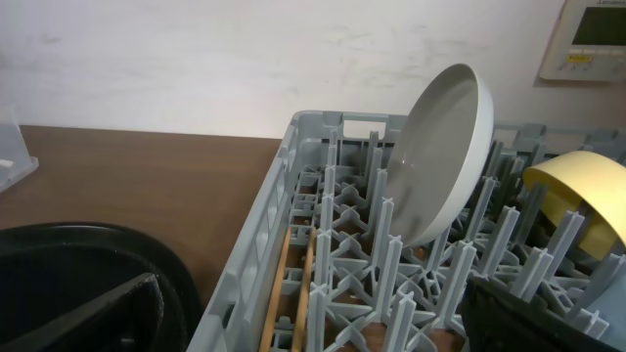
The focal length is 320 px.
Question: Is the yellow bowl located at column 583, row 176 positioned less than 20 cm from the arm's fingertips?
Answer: No

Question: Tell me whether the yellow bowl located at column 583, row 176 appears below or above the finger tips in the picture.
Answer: Above

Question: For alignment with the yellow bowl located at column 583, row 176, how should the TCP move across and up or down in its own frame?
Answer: 24.8 cm right and 4.9 cm down

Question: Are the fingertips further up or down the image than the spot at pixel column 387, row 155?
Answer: Down

